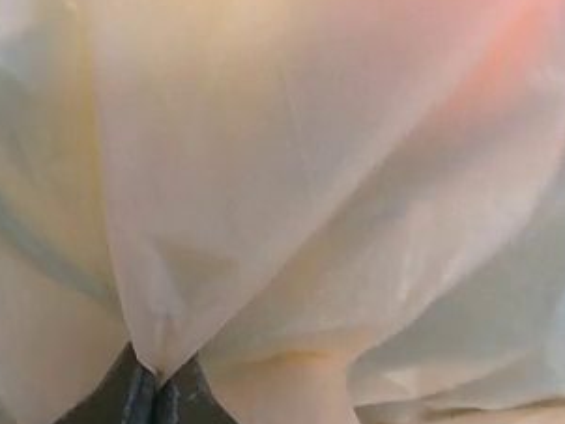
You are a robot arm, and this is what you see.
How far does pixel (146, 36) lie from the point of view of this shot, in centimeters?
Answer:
approx. 21.8cm
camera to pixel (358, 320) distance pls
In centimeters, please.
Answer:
approx. 20.7cm
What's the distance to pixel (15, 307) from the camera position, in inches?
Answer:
approx. 8.0in
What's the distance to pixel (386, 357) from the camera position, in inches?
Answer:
approx. 8.9in
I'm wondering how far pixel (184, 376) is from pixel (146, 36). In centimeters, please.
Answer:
approx. 13.2cm
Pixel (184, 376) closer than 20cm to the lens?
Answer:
yes
